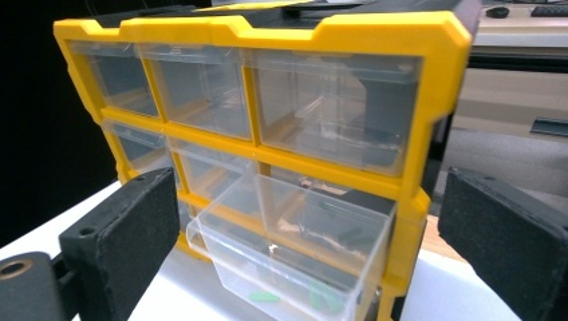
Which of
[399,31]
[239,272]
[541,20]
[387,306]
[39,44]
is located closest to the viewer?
[399,31]

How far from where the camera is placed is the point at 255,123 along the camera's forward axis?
23.4 centimetres

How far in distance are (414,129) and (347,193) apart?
81 mm

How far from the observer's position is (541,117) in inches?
43.91

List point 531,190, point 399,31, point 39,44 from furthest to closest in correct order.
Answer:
point 531,190 → point 39,44 → point 399,31

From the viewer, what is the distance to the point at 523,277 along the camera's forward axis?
0.225 feet

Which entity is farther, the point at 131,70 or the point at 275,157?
the point at 131,70

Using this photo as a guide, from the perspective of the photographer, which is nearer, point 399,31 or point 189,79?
point 399,31

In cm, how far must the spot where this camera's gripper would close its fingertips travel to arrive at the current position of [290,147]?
12.0

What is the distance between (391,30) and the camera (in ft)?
0.456

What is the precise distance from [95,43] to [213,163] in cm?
17.3

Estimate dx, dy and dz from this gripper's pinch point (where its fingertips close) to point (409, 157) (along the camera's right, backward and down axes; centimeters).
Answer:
(6.3, -5.4, -0.8)

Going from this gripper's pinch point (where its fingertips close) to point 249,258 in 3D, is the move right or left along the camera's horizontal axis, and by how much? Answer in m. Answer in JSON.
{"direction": "left", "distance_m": 0.029}

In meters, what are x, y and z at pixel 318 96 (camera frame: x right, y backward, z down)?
(0.023, -0.196, -0.043)

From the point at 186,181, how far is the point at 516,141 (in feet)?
6.847

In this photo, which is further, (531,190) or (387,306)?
(531,190)

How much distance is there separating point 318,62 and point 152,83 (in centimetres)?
18.6

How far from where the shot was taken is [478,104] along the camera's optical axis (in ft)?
3.941

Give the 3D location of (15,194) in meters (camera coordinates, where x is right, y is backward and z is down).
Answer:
(-0.627, -0.677, 0.081)

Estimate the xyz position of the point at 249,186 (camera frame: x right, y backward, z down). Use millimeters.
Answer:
(-28, -244, 22)

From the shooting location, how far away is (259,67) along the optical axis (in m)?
0.192

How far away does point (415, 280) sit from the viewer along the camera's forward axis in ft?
1.180

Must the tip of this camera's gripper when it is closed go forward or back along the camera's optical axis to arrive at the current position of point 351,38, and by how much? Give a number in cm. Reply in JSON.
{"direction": "forward", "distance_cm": 3.8}

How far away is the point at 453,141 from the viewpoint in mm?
1824

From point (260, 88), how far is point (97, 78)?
245mm

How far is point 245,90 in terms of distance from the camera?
21.7cm

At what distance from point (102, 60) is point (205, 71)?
0.164 m
